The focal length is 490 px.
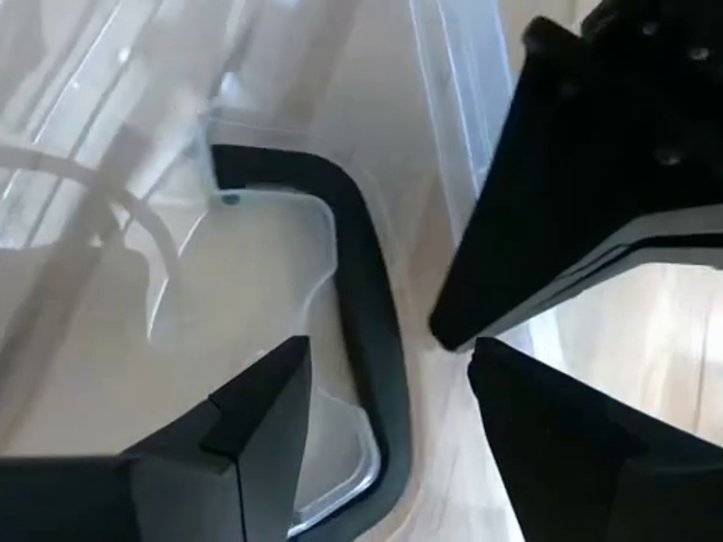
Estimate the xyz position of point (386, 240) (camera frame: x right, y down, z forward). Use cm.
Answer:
(0.7, -0.9, 14.7)

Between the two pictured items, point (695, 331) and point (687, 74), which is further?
point (695, 331)

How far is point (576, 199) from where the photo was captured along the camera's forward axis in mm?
111

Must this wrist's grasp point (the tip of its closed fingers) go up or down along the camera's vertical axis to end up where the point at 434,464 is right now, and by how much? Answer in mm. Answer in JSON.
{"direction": "down", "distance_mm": 40}

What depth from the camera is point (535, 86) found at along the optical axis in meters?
0.115

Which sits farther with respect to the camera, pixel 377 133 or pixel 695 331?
pixel 695 331

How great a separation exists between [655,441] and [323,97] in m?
0.116

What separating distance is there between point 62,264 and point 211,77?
5.8 centimetres

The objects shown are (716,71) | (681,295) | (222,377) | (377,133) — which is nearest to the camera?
(716,71)

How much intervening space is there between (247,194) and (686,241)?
113 millimetres

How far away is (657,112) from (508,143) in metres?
0.033

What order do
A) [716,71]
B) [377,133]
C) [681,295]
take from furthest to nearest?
[681,295], [377,133], [716,71]

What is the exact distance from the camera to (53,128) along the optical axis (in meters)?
0.104

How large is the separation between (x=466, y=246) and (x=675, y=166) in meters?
0.049

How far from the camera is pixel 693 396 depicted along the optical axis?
22.8cm

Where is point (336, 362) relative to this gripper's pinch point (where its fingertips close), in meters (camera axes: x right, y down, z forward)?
(-0.015, 0.006, 0.025)

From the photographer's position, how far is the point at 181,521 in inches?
1.73

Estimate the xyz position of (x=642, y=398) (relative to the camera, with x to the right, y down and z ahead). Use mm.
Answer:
(118, 54, 207)

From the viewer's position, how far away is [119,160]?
11.1cm

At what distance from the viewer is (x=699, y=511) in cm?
4.7

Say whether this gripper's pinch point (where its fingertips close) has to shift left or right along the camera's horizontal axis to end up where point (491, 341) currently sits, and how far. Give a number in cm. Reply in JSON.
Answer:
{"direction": "right", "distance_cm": 1.9}

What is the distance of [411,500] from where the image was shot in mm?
143

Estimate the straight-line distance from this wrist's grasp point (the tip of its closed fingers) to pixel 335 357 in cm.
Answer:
3.0

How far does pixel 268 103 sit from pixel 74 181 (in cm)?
5.2

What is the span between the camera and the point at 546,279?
11.6cm

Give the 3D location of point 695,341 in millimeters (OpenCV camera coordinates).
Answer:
(158, 33, 233)
